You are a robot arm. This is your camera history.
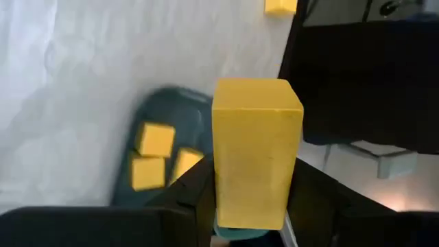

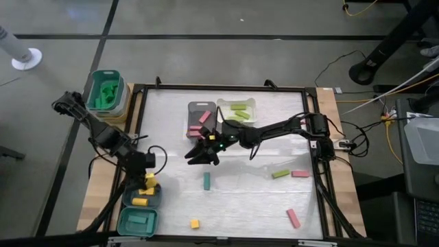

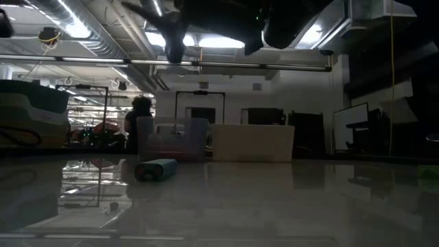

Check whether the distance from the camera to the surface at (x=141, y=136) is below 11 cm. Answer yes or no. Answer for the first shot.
no
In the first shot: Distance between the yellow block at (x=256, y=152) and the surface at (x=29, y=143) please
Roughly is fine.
The 3D distance between the yellow block at (x=256, y=152) and the surface at (x=29, y=143) comes to 21 cm.
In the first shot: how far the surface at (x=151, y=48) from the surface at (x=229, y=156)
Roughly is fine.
The 3D distance between the surface at (x=151, y=48) and the surface at (x=229, y=156) comes to 19 cm.
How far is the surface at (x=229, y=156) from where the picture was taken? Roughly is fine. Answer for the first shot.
The surface at (x=229, y=156) lies at roughly 8 cm from the camera.
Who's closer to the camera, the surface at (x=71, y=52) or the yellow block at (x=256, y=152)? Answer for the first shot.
Of the surface at (x=71, y=52) and the yellow block at (x=256, y=152), nearest the camera position is the yellow block at (x=256, y=152).
